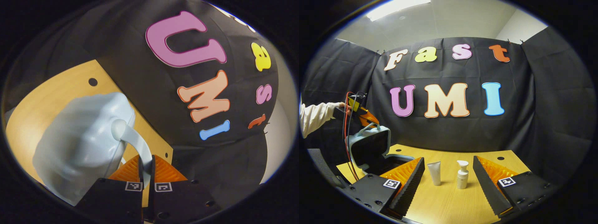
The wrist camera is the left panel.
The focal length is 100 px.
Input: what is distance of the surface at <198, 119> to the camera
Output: Roughly 0.617 m
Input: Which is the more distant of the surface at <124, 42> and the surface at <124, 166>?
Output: The surface at <124, 42>
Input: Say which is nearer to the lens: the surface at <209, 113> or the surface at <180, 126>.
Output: The surface at <209, 113>
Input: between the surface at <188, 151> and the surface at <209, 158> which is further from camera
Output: The surface at <188, 151>
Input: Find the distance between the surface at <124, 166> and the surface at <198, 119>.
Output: Roughly 0.632 m
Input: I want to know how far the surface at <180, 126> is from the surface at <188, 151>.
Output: Roughly 0.454 m
